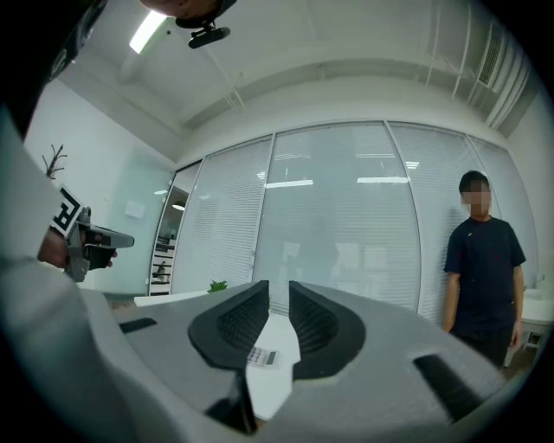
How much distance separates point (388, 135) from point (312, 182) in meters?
0.835

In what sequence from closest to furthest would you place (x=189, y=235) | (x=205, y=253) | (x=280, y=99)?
(x=205, y=253) → (x=189, y=235) → (x=280, y=99)

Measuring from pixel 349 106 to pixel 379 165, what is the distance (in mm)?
861

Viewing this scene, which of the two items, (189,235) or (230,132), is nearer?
(189,235)

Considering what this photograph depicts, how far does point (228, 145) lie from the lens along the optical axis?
1471 millimetres

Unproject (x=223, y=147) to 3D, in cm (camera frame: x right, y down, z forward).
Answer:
(-70.3, -92.6, 149.5)

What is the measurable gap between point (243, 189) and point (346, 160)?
35.48 inches

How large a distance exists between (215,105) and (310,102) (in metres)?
1.901

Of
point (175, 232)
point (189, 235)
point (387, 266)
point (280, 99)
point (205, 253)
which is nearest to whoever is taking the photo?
point (387, 266)

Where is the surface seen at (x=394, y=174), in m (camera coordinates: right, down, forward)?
(0.830, -0.321, 0.727)

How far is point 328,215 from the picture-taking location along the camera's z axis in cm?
82.4

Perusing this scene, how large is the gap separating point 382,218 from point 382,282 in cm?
38.8

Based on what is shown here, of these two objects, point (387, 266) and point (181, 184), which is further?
point (181, 184)

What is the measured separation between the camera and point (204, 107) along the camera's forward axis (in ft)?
5.851

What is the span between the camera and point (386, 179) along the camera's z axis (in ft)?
2.430

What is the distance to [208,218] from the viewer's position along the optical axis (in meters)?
1.227

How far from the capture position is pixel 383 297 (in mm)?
569

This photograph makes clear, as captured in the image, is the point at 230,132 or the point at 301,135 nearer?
the point at 301,135

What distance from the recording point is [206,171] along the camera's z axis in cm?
151.8

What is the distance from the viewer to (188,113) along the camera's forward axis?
1.850m

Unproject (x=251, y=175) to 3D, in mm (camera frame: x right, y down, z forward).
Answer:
(-252, -414, 1182)

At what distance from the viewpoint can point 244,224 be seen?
1.036 metres

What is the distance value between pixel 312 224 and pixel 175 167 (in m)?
2.672
